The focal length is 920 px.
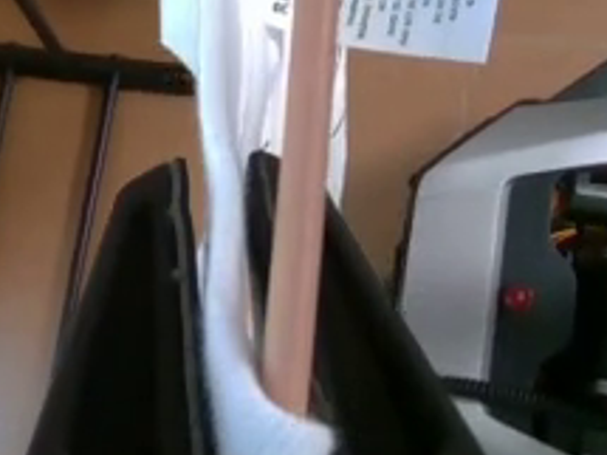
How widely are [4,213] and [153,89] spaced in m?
0.283

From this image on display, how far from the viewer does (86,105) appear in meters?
1.317

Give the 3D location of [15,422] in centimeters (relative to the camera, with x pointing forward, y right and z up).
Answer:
(122.1, -39.9, -27.1)

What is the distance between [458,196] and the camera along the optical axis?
1.069 m

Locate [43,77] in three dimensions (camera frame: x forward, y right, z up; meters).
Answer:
(1.319, -0.387, 0.224)

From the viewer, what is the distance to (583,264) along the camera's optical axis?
3.534 feet

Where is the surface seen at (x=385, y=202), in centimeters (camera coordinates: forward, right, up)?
(130.6, 10.7, 3.6)

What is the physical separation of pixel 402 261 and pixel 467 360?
13.0 cm

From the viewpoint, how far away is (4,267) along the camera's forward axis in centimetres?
126.6

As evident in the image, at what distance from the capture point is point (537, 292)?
3.485 feet

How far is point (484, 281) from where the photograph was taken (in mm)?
1056

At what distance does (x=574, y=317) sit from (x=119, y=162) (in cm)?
63.6

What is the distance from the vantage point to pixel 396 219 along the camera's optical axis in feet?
4.269

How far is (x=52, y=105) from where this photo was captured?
1.317 meters

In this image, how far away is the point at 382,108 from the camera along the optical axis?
1.334 metres
